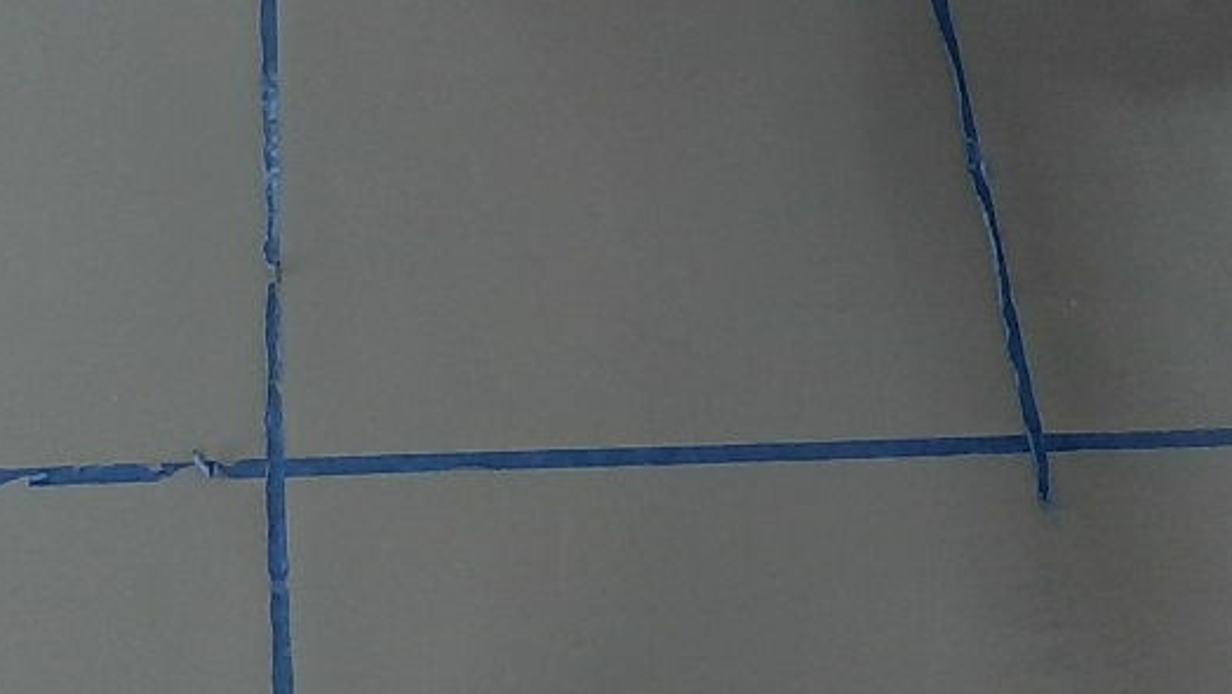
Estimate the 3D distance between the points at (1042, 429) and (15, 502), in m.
0.54
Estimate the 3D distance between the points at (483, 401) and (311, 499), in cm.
10.4
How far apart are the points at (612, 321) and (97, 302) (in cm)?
27.8
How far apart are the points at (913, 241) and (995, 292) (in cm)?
5.2
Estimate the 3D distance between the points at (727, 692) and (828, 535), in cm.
10.1
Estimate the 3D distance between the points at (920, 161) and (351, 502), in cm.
38.1
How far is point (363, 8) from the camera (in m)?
0.95
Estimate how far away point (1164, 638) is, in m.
0.82
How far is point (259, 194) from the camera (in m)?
0.90
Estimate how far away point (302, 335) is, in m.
0.86
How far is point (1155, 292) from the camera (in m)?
0.90
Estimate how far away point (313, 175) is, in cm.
90.4
